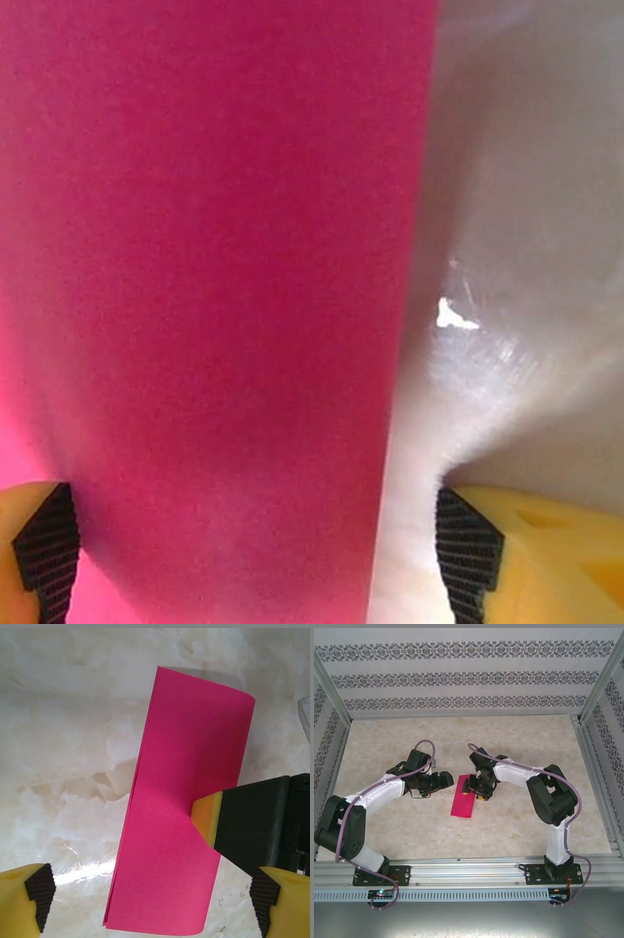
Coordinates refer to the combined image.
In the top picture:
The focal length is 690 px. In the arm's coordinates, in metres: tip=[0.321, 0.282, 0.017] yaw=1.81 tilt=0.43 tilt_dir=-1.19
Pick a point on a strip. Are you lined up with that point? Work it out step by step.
Strip: pixel (137, 177)
Spot straight below the gripper: (263, 513)
Gap right in the picture ≈ -0.015 m
Gap up in the picture ≈ 0.047 m
Picture right, in the arm's axes = (cos(yaw), sin(yaw)) = (cos(1.81), sin(1.81)) = (-0.237, 0.972)
Picture up, in the arm's axes = (-sin(yaw), cos(yaw)) = (-0.972, -0.237)
Move = gap right × picture right + gap up × picture up = -0.015 × (-0.237, 0.972) + 0.047 × (-0.972, -0.237) = (-0.042, -0.026) m
Target = tip + move = (0.321, 0.282) + (-0.042, -0.026) = (0.279, 0.256) m
Distance to move = √((-0.042)² + (-0.026)²) = 0.049 m
Lined up (within 0.02 m)? 0.049 ≥ 0.02, so no
